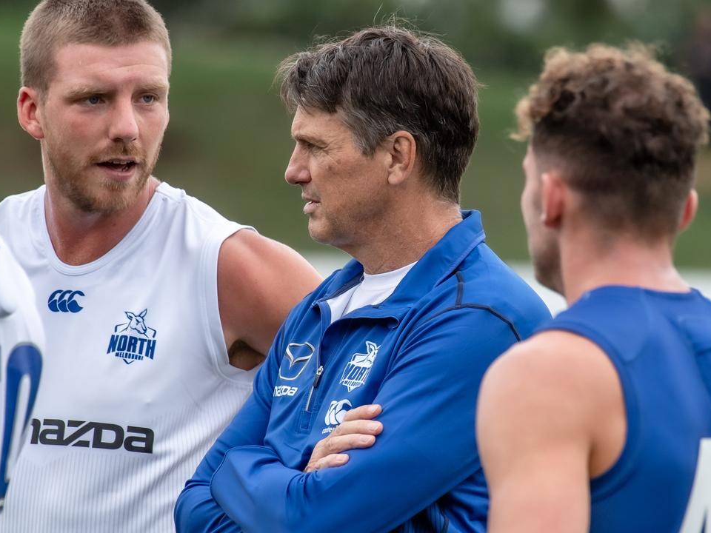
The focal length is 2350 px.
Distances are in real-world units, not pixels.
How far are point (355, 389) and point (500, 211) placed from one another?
42385 mm

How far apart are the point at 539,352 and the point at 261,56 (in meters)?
58.7

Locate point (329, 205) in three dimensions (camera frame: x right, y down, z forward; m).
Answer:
(-0.07, -0.16, 6.34)

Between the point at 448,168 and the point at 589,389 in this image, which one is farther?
the point at 448,168

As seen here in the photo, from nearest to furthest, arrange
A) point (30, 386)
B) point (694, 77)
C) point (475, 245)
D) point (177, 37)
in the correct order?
point (30, 386) < point (475, 245) < point (694, 77) < point (177, 37)

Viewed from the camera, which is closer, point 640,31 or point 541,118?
point 541,118

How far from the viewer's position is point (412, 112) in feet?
20.6

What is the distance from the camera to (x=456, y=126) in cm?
643

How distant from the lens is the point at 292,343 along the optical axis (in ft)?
21.2

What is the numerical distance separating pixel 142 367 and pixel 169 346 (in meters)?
0.10

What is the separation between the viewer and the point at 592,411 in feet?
13.6

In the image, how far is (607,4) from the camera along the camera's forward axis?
58901 mm

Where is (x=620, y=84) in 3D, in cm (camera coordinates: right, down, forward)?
(52, -36, 460)

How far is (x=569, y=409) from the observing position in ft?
13.6

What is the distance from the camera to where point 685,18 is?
201 ft

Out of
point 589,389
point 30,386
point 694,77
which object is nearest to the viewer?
point 589,389

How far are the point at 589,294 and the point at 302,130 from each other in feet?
6.78

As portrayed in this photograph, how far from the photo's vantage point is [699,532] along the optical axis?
14.1 ft

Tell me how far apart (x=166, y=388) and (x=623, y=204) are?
2632mm

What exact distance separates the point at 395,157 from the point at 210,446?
1250 millimetres

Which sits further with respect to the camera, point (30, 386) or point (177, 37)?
point (177, 37)

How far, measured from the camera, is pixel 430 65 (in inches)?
250

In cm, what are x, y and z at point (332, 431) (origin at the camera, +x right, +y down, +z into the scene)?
(-6, 40, 576)
